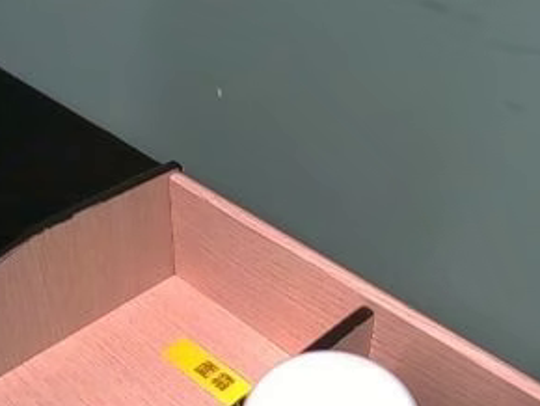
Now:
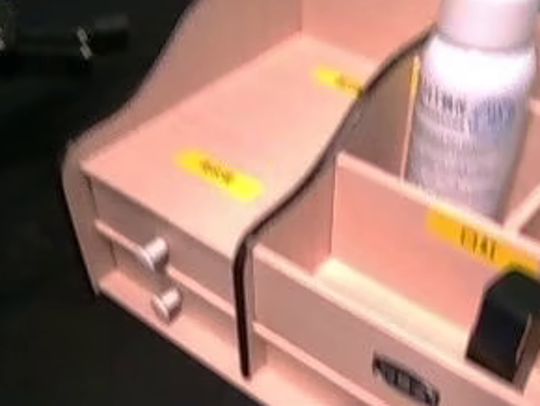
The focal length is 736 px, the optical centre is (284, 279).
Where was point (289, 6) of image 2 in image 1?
[153, 250]
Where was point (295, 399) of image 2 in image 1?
out of view
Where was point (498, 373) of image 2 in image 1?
out of view
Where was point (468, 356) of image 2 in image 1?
out of view
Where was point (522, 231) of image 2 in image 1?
out of view
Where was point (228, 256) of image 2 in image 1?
out of view
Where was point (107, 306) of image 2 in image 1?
out of view
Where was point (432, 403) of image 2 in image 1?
out of view
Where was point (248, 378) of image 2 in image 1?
out of view
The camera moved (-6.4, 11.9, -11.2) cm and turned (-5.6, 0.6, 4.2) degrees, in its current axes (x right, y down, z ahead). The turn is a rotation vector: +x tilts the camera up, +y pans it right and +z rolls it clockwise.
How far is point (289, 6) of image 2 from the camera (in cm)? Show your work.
Same point in image 1: (153, 250)
Lens distortion: small
Without the rotation = (153, 250) rotated by (5.6, -0.6, -4.2) degrees = (140, 187)
Shift in y = 187 - 6 = 181 px
Pixels from centre = 187 - 279 = -92 px
Depth = (focal length * move down - pixels from centre * move ahead) / shift = (736 * 11.9 - (-92) * (-11.2)) / 181 = (8758.4 - 1030.4) / 181 = 7728 / 181 = 42.7 cm
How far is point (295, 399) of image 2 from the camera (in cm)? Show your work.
Same point in image 1: out of view, so can't triangulate
Depth ~ 35.1 cm
